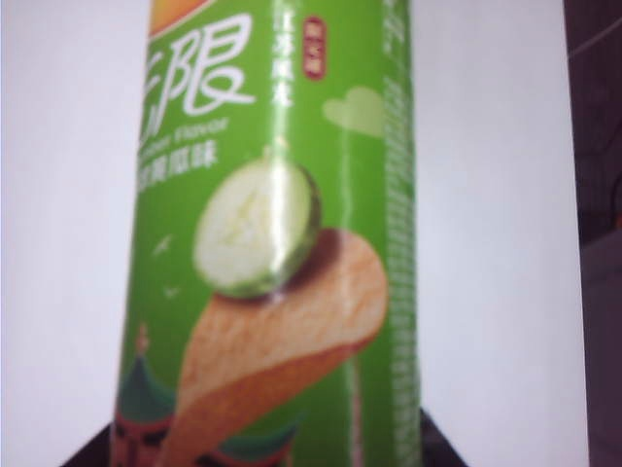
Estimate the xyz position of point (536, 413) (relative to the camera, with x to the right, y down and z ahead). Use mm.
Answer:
(134, 111, 274)

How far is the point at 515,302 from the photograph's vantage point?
28.9 cm

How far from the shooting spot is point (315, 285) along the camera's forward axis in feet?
0.231

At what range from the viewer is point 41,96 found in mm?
323

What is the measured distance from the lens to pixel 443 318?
0.939 feet

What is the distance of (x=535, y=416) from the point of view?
274 mm

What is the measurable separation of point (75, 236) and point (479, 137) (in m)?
0.287

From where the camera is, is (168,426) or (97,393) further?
(97,393)

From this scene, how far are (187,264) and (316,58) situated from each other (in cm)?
4.2

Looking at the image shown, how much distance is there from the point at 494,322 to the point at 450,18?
0.740ft

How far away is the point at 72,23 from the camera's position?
338 mm

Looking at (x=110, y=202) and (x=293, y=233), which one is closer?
(x=293, y=233)

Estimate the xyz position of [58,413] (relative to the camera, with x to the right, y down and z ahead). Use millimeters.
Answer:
(-161, 110, 273)

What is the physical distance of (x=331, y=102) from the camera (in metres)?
0.077

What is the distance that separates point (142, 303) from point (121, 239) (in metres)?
0.246

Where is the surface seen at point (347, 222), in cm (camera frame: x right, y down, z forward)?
(0.5, -0.2, 7.4)

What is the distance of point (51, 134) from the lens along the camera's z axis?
31.6cm

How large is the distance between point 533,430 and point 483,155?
0.181 meters

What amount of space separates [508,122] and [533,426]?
20.3 centimetres

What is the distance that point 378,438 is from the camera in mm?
68
